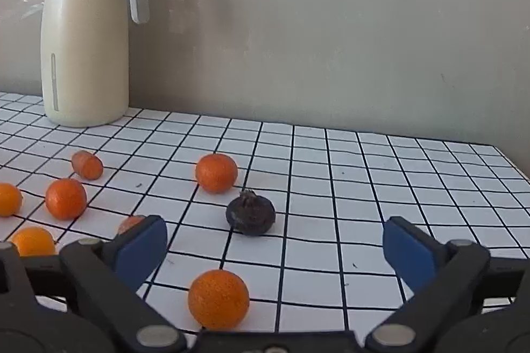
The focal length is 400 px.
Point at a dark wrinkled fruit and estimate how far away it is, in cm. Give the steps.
Location: (249, 213)
Edge pixels: (230, 203), (272, 225)
Size in the image = √((272 - 230)² + (225 - 203)²) = 47 px
Real size ≈ 4.2 cm
Distance from the camera = focal length · real size / size in the image = 400 · 4.2 / 47 = 35.7 cm
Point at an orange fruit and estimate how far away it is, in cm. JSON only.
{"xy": [219, 301], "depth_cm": 23.3}
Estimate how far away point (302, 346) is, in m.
0.056
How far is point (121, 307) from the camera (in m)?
0.063
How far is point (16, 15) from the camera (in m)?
0.625
